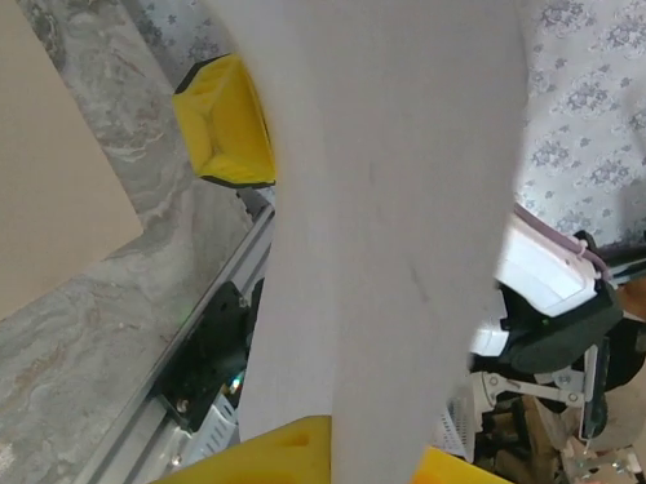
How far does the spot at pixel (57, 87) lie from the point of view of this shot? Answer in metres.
~0.519 metres
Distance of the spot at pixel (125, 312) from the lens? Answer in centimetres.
~50.0 centimetres
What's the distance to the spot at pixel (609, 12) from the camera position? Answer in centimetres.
~62.2 centimetres
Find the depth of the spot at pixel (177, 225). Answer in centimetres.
~61.7 centimetres
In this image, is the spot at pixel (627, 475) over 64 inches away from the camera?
Yes
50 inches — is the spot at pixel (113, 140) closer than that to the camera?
Yes
